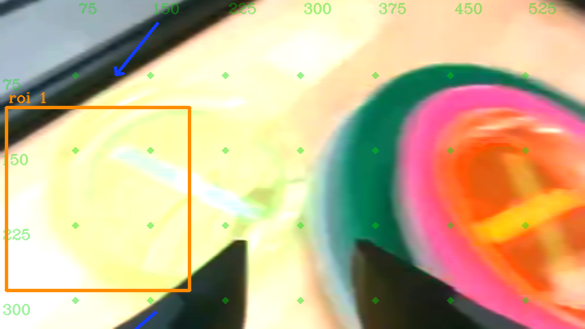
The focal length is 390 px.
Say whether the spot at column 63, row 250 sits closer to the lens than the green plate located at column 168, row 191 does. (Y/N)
Y.
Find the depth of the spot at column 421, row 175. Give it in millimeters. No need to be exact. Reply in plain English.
In this image, the depth of the spot at column 421, row 175 is roughly 224 mm.
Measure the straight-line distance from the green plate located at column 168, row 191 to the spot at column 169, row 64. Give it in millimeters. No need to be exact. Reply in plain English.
A string stretched from the green plate located at column 168, row 191 to the spot at column 169, row 64 would measure 110 mm.
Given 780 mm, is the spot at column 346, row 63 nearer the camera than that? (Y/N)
Y.
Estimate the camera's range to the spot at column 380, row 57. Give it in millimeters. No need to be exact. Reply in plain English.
The camera depth at the spot at column 380, row 57 is 357 mm.
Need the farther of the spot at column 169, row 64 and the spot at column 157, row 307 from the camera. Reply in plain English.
Of the spot at column 169, row 64 and the spot at column 157, row 307, the more remote from the camera is the spot at column 169, row 64.
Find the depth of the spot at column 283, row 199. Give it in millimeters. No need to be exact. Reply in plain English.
The spot at column 283, row 199 sits 254 mm from the camera.
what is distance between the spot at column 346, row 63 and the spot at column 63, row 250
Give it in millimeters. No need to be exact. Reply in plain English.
The spot at column 346, row 63 and the spot at column 63, row 250 are 256 mm apart.
